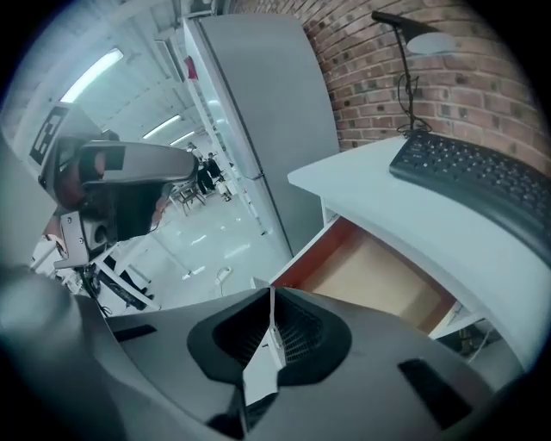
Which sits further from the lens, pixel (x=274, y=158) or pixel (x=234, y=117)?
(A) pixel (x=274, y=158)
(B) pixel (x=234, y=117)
(A)
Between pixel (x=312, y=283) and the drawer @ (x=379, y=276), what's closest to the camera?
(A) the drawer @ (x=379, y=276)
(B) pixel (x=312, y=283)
(A)
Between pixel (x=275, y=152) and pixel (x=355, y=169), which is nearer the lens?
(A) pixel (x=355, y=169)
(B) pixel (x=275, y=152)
(A)
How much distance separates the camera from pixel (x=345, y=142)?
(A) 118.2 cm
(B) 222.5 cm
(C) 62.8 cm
(C)
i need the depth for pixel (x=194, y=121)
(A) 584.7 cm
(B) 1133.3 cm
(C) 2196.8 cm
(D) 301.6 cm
(D)
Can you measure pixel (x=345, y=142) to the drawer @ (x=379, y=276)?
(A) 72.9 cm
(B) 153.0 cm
(A)
